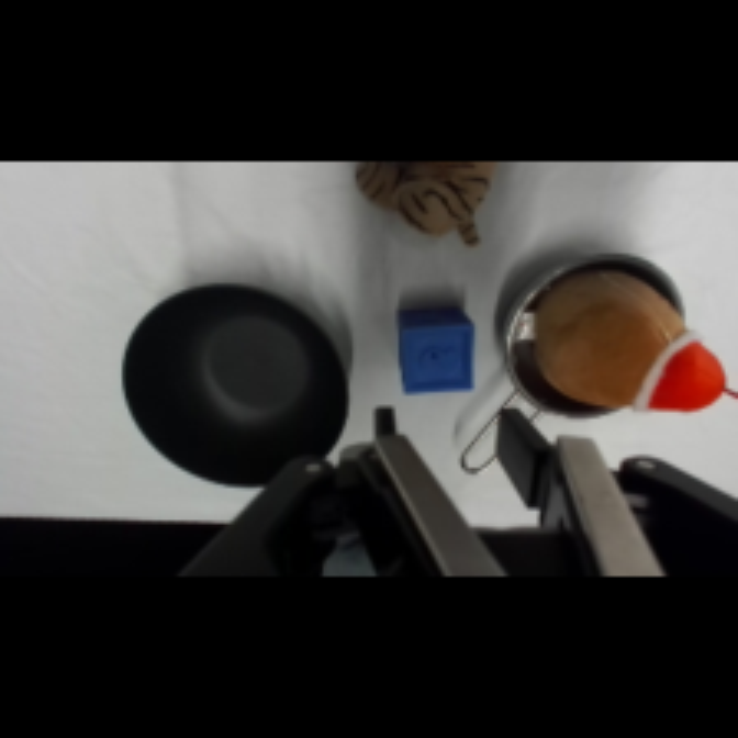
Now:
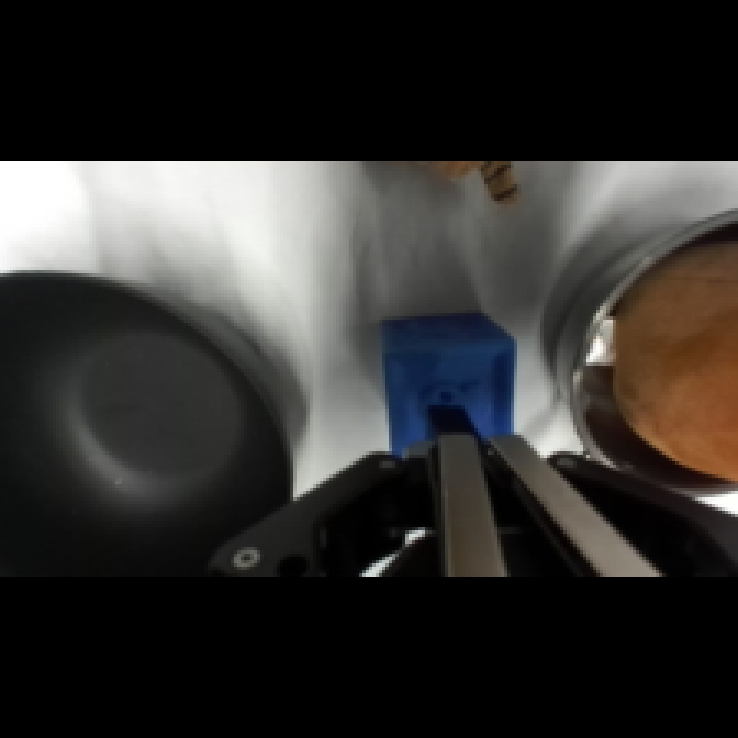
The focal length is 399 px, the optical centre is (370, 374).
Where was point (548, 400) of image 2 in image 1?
[500, 362]
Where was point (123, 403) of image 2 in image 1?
[234, 361]
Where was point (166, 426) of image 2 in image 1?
[260, 376]
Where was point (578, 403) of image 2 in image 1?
[510, 362]
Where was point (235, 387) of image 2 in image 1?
[305, 351]
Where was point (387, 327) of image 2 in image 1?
[401, 314]
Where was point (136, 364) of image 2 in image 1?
[245, 336]
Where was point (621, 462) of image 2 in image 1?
[536, 397]
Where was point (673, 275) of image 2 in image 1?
[562, 289]
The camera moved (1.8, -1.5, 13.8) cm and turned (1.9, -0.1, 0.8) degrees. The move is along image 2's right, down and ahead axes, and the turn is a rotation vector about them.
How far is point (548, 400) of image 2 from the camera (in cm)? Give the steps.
In image 1: (500, 362)
Lens distortion: small
Without the rotation = (500, 362) rotated by (-1.9, 0.1, -0.8) degrees = (501, 373)
Parallax in x = 501 - 548 = -47 px
Pixels from centre = 501 - 370 = 131 px
Depth = (focal length · move right - pixels from centre · move ahead) / parallax = (399 · 1.8 - 131 · 13.8) / (-47) = (718.2 - 1807.8) / (-47) = -1089.6 / (-47) = 23.2 cm
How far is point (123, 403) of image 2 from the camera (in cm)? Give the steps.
In image 1: (234, 361)
Lens distortion: small
Without the rotation = (234, 361) rotated by (-1.9, 0.1, -0.8) degrees = (235, 376)
Parallax in x = 235 - 123 = 112 px
Pixels from centre = 235 - 370 = -135 px
Depth = (focal length · move right - pixels from centre · move ahead) / parallax = (399 · 1.8 - (-135) · 13.8) / 112 = (718.2 - (-1863)) / 112 = 2581.2 / 112 = 23.0 cm
